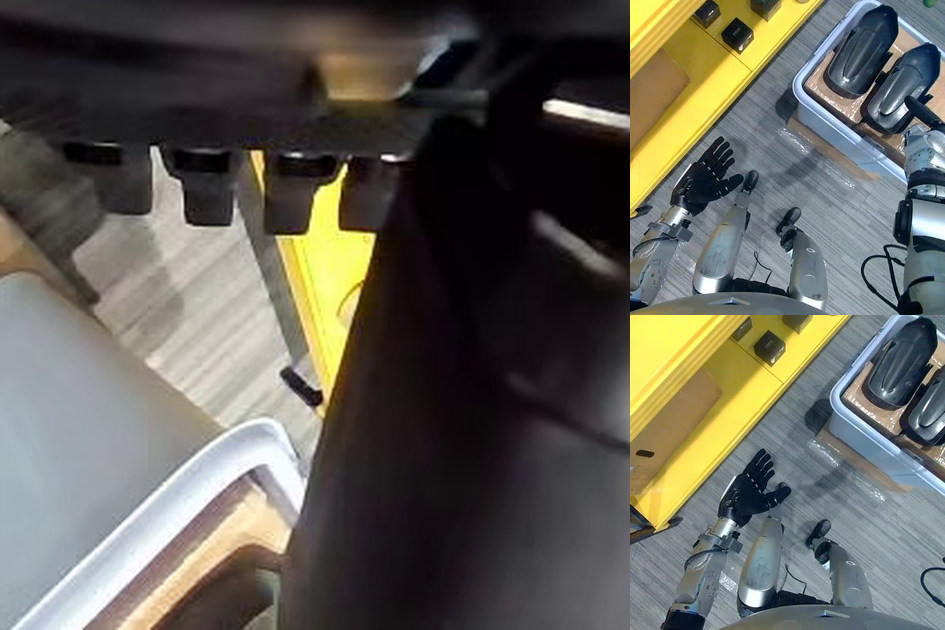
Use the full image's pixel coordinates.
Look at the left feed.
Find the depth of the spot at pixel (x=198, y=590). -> 49.4 centimeters
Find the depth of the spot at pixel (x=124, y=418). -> 49.7 centimeters
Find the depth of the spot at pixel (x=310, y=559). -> 7.2 centimeters
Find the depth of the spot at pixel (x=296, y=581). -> 7.5 centimeters
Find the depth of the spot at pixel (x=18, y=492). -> 49.4 centimeters
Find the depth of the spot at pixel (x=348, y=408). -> 6.6 centimeters
